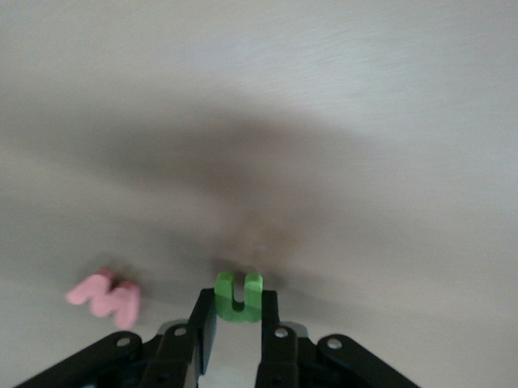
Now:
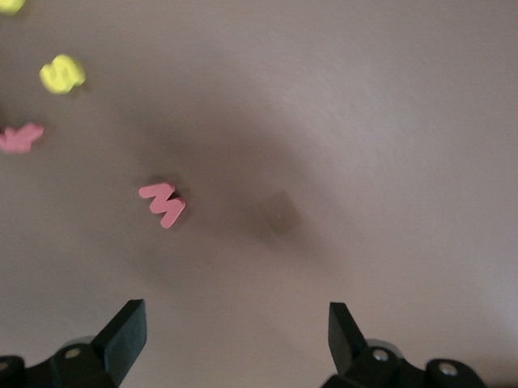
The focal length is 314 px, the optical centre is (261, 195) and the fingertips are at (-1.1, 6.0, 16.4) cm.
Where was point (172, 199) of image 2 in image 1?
[114, 290]
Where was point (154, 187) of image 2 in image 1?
[83, 286]
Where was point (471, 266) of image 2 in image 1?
out of view
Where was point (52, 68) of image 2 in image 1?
out of view
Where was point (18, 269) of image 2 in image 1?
out of view
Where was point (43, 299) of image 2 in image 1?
out of view
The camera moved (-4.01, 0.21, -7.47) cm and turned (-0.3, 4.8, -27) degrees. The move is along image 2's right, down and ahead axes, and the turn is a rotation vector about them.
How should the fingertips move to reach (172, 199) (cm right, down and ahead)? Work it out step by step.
In image 1: (114, 290)
Lens distortion: small
Corrected for the turn = (114, 290) rotated by (0.3, -4.8, 27) degrees = (53, 206)
Parallax in x = 53 − 172 = -119 px
Pixels from centre = 53 − 261 = -208 px
Depth = (focal length × move right − pixels from centre × move ahead) / parallax = (314 × (-4.01) − (-208) × (-7.47)) / (-119) = (-1259.14 − 1553.76) / (-119) = -2812.9 / (-119) = 23.6 cm
Right of the camera = (x − centre x) × depth / focal length = (172 − 261) × 23.6 / 314 = -6.7 cm
Down from the camera = (y − centre y) × depth / focal length = (199 − 195) × 23.6 / 314 = 0.3 cm
From the fingertips = (right, down, depth) − fingertips = (-6.7, 0.3, 23.6) − (-1.1, 6.0, 16.4) = (-5.6, -5.7, 7.2) cm
Would closing now pinch that exact spot? no
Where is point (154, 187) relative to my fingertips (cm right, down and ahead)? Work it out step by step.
In image 1: (83, 286)
Lens distortion: small
Corrected for the turn = (83, 286) rotated by (0.3, -4.8, 27) degrees = (24, 187)
Parallax in x = 24 − 154 = -130 px
Pixels from centre = 24 − 261 = -237 px
Depth = (focal length × move right − pixels from centre × move ahead) / parallax = (314 × (-4.01) − (-237) × (-7.47)) / (-130) = (-1259.14 − 1770.39) / (-130) = -3029.53 / (-130) = 23.3 cm
Right of the camera = (x − centre x) × depth / focal length = (154 − 261) × 23.3 / 314 = -7.9 cm
Down from the camera = (y − centre y) × depth / focal length = (187 − 195) × 23.3 / 314 = -0.6 cm
From the fingertips = (right, down, depth) − fingertips = (-7.9, -0.6, 23.3) − (-1.1, 6.0, 16.4) = (-6.8, -6.6, 6.9) cm
Would closing now pinch that exact spot? no
